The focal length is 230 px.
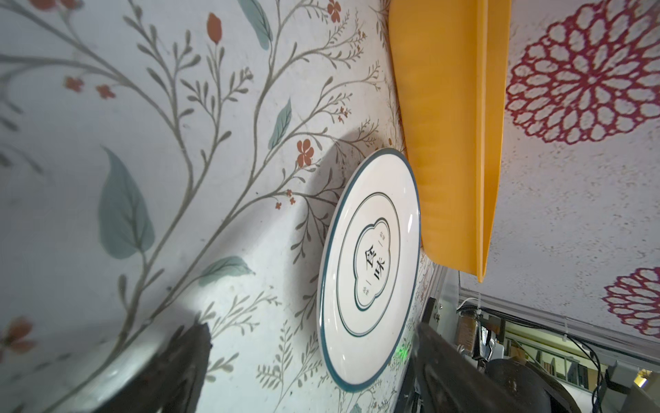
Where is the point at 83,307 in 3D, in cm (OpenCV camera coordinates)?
(-6.9, 2.9, 7.0)

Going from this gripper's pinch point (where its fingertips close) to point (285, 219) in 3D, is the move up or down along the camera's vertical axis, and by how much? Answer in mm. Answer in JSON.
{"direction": "up", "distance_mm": 43}

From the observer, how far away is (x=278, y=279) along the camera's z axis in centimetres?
12.7

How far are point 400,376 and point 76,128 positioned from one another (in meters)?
0.38

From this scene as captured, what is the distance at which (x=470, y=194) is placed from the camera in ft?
0.72

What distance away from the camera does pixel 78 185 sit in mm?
67

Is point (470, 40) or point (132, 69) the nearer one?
point (132, 69)

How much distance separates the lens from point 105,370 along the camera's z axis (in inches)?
2.94

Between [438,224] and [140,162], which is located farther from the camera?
[438,224]

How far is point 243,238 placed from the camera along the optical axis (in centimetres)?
10.9

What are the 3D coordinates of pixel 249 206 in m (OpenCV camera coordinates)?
(-0.029, 0.001, 0.110)

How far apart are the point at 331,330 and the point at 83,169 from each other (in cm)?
14.7

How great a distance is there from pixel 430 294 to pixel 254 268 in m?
0.38

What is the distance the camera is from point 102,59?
6.9 centimetres

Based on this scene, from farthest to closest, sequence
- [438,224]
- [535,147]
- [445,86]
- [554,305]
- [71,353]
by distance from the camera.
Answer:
1. [554,305]
2. [535,147]
3. [438,224]
4. [445,86]
5. [71,353]

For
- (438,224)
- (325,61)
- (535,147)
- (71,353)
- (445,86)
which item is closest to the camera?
(71,353)

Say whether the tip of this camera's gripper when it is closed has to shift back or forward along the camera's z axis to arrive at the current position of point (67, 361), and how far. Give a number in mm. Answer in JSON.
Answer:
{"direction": "back", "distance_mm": 26}

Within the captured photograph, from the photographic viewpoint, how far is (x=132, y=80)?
74 millimetres

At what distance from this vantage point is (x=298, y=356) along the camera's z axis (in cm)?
14.5

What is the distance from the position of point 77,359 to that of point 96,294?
0.02m

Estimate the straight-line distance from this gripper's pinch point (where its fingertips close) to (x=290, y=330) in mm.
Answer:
49

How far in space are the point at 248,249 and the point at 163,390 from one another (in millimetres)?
56

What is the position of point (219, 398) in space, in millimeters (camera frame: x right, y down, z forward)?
(-42, 83, 105)

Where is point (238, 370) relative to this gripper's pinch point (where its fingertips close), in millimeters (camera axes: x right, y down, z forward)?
(-34, 24, 18)

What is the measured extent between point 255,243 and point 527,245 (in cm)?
60.5

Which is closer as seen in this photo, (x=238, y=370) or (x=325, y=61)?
(x=238, y=370)

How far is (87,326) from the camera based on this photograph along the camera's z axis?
71 millimetres
